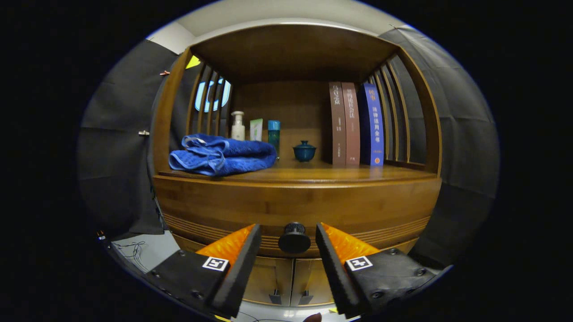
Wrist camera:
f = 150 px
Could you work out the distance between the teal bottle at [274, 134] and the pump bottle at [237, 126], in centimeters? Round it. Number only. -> 12
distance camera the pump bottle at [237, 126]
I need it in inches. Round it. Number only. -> 17
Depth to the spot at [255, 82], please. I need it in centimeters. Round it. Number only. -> 49
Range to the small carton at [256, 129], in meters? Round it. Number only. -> 0.43
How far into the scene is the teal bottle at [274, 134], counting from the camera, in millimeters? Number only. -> 428
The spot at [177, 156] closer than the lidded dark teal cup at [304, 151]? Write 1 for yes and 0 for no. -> 1
